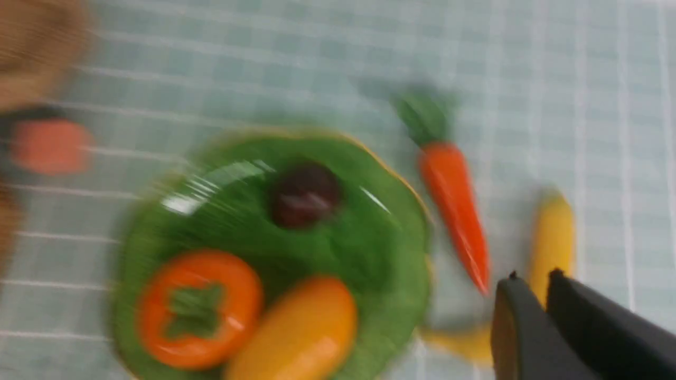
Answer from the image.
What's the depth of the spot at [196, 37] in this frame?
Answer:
446 mm
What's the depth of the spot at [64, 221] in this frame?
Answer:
384 mm
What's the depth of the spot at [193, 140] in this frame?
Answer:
415 mm
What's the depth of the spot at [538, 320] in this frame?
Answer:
91 mm
